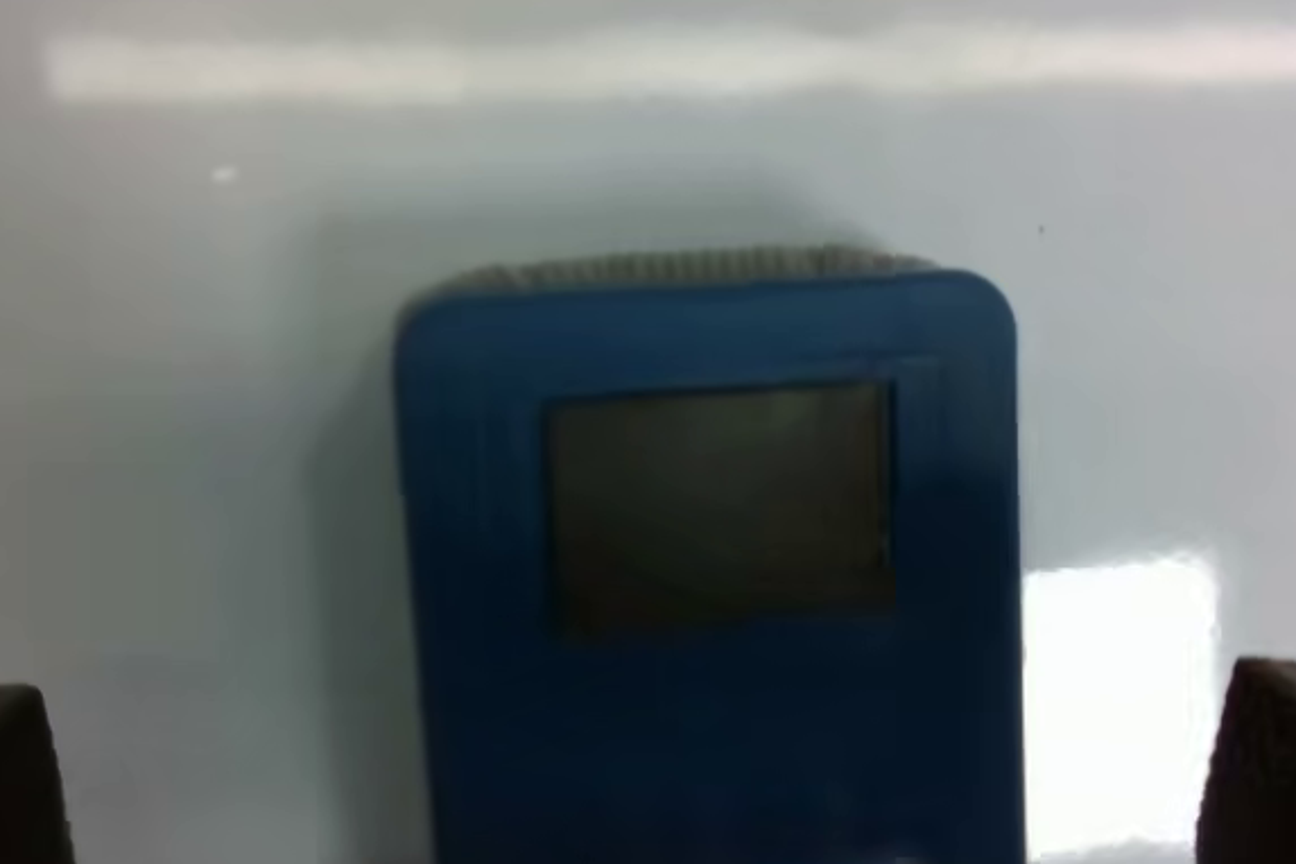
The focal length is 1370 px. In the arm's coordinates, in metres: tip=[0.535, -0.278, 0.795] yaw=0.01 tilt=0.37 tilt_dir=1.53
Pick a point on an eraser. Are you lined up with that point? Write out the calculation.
Eraser: pixel (709, 641)
Where the gripper would land: (637, 797)
Offset right in the image: about 0.006 m
Offset up in the image: about 0.014 m
Image right, in the arm's axes = (cos(yaw), sin(yaw)) = (cos(0.01), sin(0.01)) = (1.000, 0.010)
Image up, in the arm's axes = (-sin(yaw), cos(yaw)) = (-0.010, 1.000)
Move = offset right * image right + offset up * image up = 0.006 * (1.000, 0.010) + 0.014 * (-0.010, 1.000) = (0.006, 0.014) m
New position = tip + move = (0.535, -0.278) + (0.006, 0.014) = (0.541, -0.264) m
Length of the move = sqrt(0.006^2 + 0.014^2) = 0.015 m
Lined up (within 0.02 m)? 0.015 < 0.02, so yes
